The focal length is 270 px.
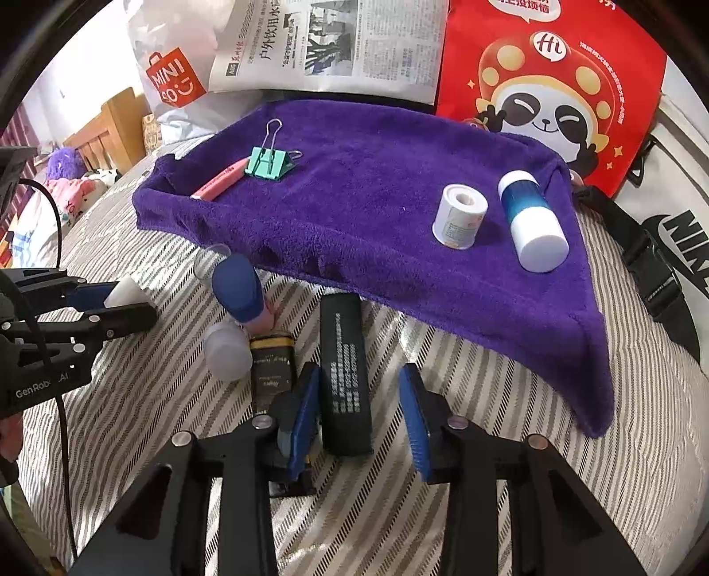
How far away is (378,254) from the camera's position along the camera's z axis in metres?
0.116

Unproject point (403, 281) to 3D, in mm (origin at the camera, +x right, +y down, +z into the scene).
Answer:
(18, -8, 116)

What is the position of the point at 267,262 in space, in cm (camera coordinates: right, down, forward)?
(-5.3, -2.2, 14.9)

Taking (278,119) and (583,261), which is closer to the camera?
(583,261)

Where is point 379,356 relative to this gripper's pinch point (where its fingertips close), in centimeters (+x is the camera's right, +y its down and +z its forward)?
(0.8, -1.0, 0.2)

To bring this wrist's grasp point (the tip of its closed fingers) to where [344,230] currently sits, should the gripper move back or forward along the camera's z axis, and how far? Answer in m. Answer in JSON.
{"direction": "forward", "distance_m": 0.042}

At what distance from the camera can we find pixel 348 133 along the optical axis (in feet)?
0.822

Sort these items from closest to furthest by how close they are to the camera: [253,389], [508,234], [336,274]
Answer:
[253,389], [336,274], [508,234]

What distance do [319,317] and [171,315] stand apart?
3.89 inches

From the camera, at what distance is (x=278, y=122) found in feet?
0.842

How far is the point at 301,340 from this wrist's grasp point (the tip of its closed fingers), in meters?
0.035

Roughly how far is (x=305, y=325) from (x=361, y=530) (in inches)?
4.12

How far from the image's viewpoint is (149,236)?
0.186 meters

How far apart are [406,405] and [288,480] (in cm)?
5.5

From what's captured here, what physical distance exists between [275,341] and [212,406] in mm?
48

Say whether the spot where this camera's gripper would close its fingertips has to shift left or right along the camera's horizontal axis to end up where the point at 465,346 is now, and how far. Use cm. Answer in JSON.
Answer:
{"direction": "right", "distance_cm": 5.3}

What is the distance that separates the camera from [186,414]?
0.111m

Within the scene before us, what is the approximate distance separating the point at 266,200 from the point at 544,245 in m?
0.197

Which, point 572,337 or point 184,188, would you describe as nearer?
point 572,337

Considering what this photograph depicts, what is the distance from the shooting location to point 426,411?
8.5 cm

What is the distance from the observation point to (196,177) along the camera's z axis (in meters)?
0.200

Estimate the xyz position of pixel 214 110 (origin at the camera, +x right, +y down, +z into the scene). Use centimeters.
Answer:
(-20.1, -26.4, 26.7)

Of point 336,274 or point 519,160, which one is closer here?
point 336,274

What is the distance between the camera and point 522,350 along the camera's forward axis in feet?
0.381

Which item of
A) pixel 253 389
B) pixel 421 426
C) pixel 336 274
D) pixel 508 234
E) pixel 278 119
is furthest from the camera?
pixel 278 119

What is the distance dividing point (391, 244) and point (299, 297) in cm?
6.4

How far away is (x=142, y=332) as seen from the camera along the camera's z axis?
0.136 meters
